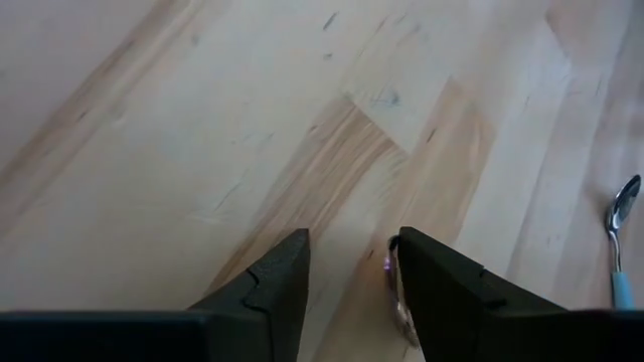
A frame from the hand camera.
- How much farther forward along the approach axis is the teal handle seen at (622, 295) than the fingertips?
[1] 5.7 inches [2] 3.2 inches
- 2
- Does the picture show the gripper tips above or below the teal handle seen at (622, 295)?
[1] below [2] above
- 2
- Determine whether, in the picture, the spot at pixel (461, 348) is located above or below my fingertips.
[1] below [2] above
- 1
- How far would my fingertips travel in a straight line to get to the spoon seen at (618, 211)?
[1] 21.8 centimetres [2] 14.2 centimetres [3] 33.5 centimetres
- 1
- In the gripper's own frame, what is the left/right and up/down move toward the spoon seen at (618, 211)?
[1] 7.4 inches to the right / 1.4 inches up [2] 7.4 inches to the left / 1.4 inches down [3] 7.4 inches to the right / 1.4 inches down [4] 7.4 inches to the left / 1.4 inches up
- 3
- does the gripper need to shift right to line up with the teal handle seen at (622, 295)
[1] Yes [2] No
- 1
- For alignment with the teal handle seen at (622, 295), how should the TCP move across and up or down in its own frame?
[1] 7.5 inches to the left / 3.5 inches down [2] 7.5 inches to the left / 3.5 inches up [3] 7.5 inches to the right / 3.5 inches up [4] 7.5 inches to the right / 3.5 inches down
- 4
